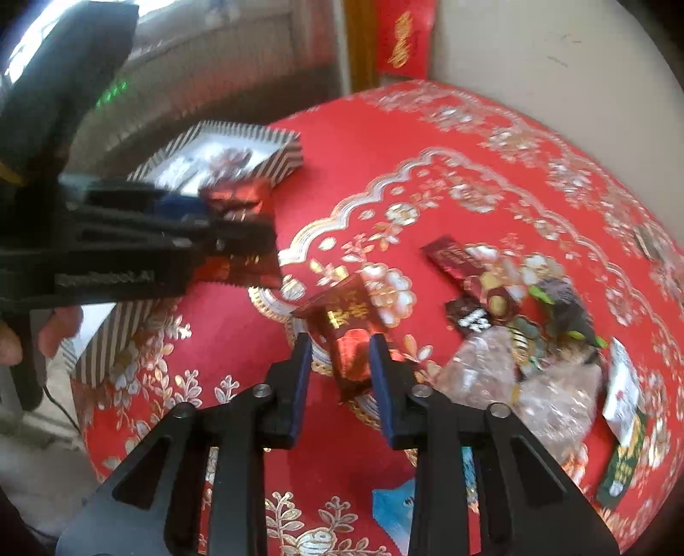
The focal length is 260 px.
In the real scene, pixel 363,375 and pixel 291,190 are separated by 0.199 m, point to point.
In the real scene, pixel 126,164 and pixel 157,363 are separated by 0.464 m, point to point.
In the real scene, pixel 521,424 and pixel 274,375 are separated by 0.086 m, point to point.
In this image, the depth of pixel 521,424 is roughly 0.057 m.
